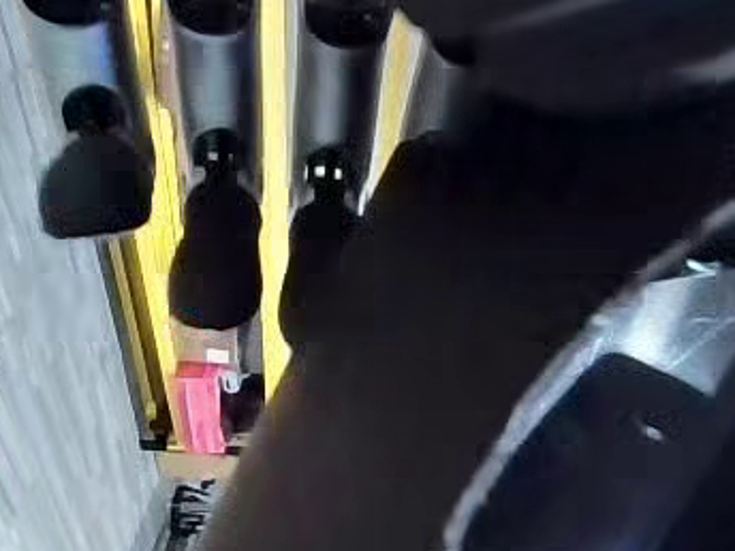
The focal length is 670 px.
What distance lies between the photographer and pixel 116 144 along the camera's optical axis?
0.119 m

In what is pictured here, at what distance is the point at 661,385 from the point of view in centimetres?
12.5

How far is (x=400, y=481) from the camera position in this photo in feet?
0.227

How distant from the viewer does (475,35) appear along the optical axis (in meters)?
0.059

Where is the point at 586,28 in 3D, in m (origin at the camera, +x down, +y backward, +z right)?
(-0.018, -0.053, 0.016)

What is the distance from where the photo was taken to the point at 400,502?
6.8cm

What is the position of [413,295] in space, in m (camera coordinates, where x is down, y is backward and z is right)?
(0.002, -0.080, 0.005)

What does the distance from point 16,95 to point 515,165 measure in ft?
5.095

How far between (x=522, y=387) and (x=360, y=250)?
23mm

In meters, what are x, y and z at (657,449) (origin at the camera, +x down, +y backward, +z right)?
(0.032, -0.124, 0.053)

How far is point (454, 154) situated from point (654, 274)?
0.021 m

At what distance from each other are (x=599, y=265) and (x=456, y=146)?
0.018 m

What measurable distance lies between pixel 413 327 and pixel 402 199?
1.9cm

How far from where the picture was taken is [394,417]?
72mm

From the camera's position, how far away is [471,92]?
0.067 m

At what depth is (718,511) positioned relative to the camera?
0.410 feet

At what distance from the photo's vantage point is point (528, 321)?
0.238ft
